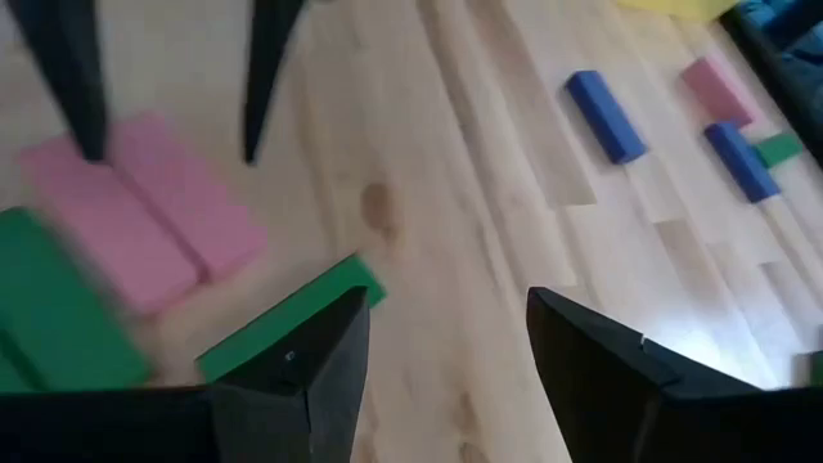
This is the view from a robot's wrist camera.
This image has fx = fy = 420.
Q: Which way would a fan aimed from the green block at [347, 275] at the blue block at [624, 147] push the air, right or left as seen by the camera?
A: right
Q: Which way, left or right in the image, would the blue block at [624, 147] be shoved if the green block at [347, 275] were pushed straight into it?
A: right
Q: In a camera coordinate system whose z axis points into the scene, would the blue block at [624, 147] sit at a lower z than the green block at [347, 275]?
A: no
